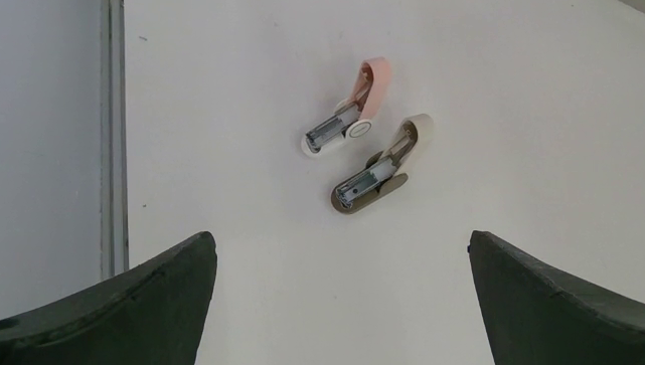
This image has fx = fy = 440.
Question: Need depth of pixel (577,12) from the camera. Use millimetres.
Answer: around 365 millimetres

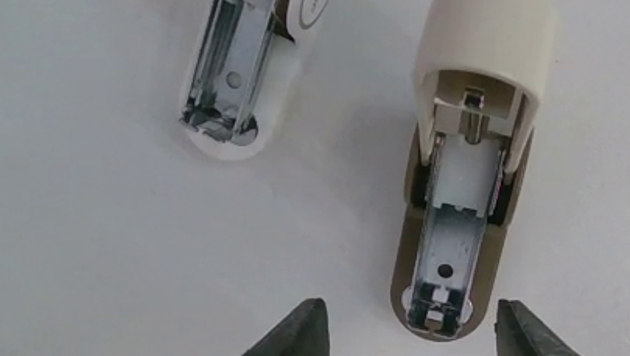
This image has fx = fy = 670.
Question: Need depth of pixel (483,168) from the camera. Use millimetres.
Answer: around 154 millimetres

